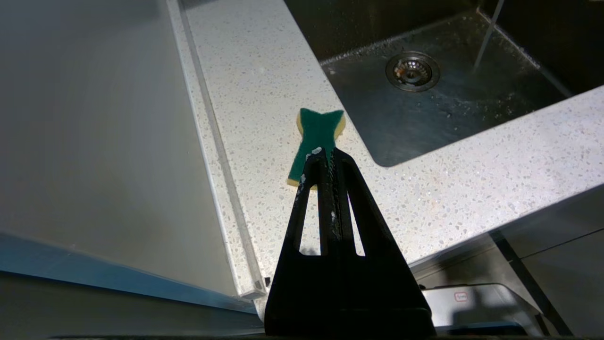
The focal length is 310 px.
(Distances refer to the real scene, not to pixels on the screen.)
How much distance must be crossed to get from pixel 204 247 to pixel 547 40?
0.78 m

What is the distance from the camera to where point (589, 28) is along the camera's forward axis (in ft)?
1.80

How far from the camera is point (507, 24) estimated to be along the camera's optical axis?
2.290ft

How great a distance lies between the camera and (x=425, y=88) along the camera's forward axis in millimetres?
666

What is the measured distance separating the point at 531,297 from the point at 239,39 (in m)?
1.23

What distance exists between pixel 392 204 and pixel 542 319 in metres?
0.82

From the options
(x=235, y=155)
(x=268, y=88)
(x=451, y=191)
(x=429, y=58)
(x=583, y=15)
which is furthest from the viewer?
(x=429, y=58)

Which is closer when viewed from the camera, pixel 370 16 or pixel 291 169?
pixel 291 169

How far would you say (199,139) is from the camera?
12.43 inches

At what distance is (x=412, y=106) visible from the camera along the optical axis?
0.65m

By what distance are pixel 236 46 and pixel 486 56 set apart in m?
0.57

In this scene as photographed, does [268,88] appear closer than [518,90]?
Yes

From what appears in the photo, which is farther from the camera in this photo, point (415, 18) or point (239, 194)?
point (415, 18)

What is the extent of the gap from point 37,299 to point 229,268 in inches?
6.09

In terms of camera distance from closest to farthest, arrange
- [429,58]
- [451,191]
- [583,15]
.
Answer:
[451,191], [583,15], [429,58]

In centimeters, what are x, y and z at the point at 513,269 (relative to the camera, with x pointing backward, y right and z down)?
(-109.0, 76.0, 34.7)

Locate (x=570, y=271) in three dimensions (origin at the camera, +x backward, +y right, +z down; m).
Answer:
(-0.835, 0.739, 0.271)

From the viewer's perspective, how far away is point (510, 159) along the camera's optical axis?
33.0 centimetres

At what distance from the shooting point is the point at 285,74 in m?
0.42

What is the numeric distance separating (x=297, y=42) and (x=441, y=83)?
38.3cm

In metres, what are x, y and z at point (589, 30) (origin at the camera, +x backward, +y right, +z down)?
(-0.551, 0.518, -0.256)

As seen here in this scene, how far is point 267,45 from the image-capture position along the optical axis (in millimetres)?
449

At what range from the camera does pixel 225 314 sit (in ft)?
0.80
